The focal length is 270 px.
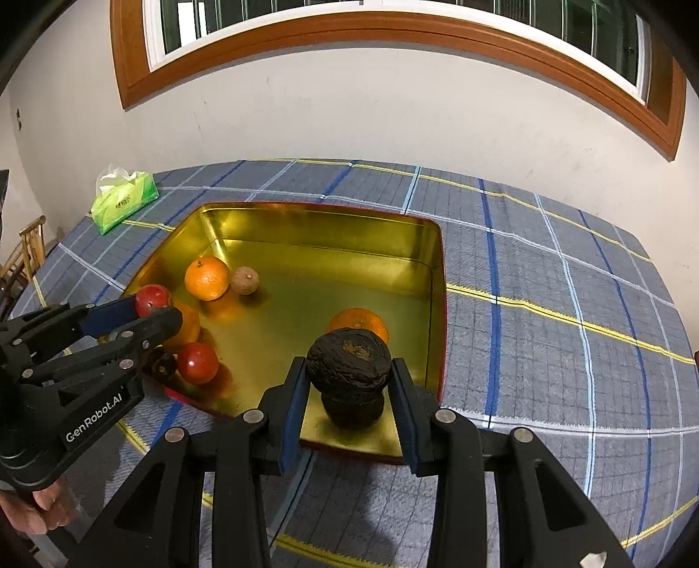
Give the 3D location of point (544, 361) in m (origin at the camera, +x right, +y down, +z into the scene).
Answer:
(0.159, 0.052, 0.171)

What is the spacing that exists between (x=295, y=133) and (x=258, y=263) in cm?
42.3

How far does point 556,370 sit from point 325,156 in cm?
57.2

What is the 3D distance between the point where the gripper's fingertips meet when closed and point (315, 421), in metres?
0.05

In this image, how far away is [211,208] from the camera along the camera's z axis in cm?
24.0

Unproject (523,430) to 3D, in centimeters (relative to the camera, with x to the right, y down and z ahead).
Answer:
(5.3, 4.1, 6.2)

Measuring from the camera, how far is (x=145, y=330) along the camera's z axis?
116mm

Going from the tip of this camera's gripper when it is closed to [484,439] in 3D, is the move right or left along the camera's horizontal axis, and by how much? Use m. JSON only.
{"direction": "right", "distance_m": 0.040}

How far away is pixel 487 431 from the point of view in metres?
0.07

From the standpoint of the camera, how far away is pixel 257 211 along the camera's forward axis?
23.7 centimetres

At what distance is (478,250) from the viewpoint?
0.843ft

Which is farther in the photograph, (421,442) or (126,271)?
(126,271)

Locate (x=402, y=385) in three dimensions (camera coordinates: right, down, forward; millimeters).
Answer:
(20, 32, 93)

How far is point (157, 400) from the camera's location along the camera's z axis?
0.16 meters

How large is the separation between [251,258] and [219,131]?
1.729ft

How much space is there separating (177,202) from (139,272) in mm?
249

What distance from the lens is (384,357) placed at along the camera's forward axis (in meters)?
0.11

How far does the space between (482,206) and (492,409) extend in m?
0.27

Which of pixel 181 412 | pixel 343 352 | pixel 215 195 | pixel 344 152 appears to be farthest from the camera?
pixel 344 152

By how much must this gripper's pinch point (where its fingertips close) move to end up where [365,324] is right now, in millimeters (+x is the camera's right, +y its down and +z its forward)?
(9, -20, 33)

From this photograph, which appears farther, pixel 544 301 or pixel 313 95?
pixel 313 95

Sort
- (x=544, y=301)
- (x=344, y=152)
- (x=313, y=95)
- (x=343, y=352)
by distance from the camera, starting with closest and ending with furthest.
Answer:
(x=343, y=352)
(x=544, y=301)
(x=313, y=95)
(x=344, y=152)

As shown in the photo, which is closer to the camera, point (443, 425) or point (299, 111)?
point (443, 425)

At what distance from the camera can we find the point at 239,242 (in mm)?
269

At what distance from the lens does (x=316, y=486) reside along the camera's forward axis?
12.8 cm

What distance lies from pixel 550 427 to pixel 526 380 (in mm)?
43

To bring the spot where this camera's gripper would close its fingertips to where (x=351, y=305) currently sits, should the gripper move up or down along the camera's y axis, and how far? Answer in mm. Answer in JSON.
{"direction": "up", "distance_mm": 30}
